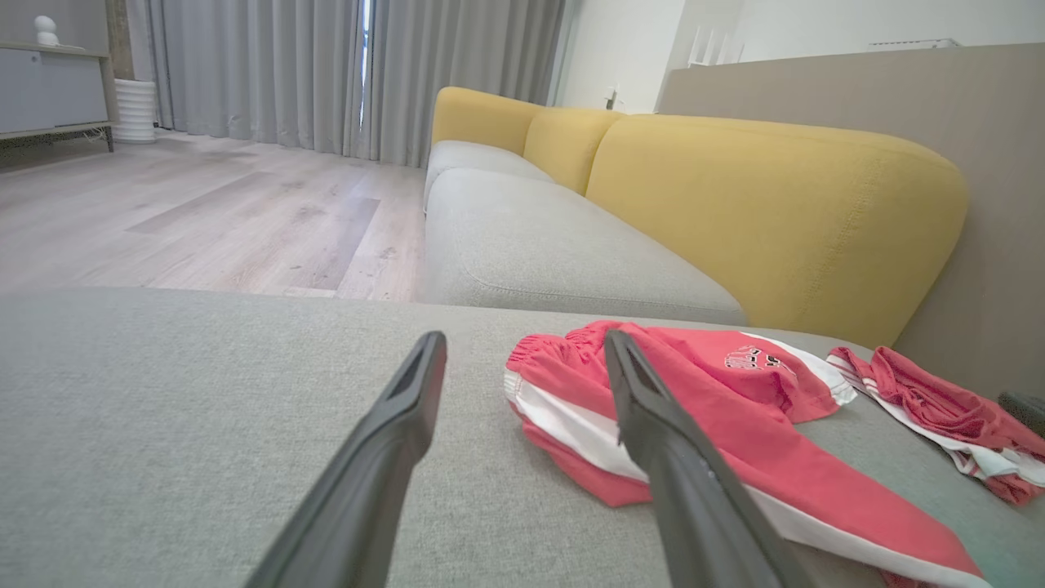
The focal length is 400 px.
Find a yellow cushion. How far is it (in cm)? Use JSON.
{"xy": [811, 213], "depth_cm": 68.9}
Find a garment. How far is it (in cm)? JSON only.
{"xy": [811, 509], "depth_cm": 19.8}
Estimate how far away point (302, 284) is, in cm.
115.9
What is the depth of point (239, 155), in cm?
249.8
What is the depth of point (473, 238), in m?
0.739
